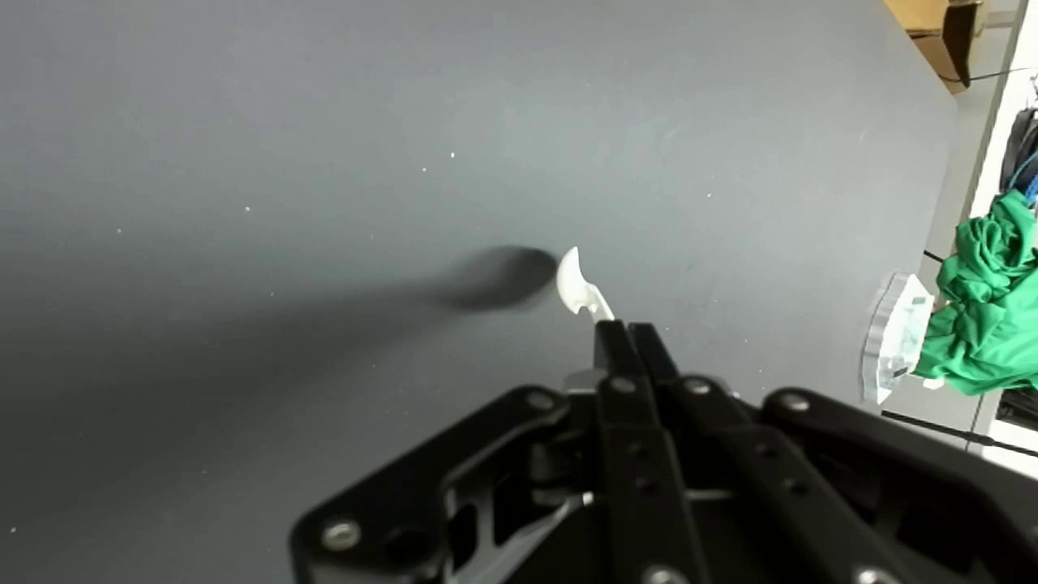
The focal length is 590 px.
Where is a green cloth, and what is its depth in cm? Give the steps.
Pixel: (988, 299)
Endpoints: (975, 217), (975, 395)
Size in the image = 395 − 217 = 178 px
Real size ≈ 46.3 cm
Depth = focal length × real size / size in the image = 590 × 46.3 / 178 = 153.5 cm
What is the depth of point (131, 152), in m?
0.170
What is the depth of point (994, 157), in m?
2.108
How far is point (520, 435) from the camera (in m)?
0.109
